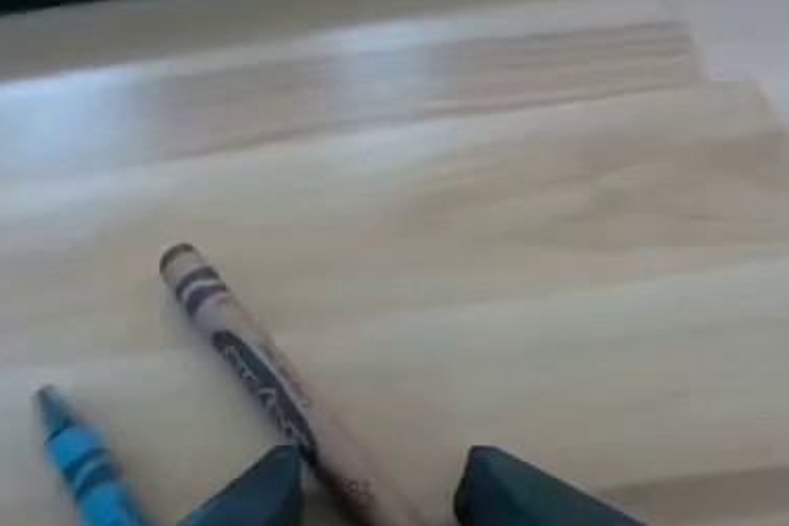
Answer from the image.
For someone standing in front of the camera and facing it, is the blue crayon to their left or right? right
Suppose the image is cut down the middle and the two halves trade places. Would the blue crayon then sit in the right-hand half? yes
